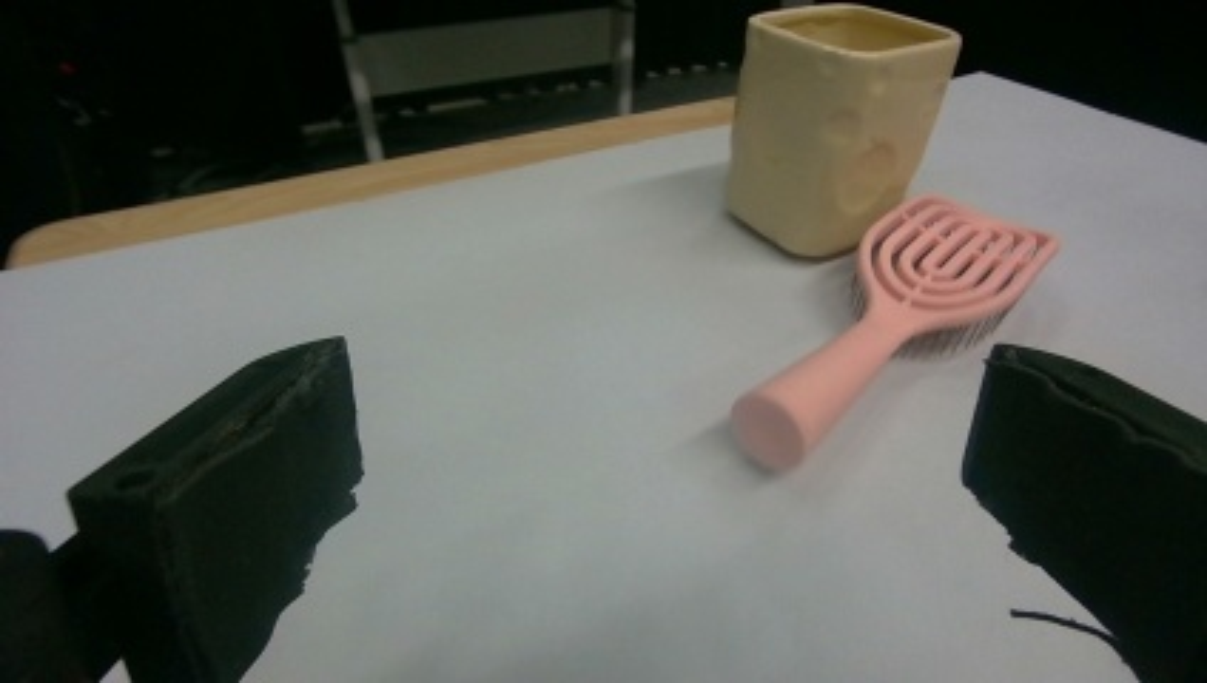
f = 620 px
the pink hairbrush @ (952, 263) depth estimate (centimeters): 28.8
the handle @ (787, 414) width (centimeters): 2.5
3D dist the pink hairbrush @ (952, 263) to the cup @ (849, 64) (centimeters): 10.3
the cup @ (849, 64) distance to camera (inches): 10.7
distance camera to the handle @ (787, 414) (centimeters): 20.9
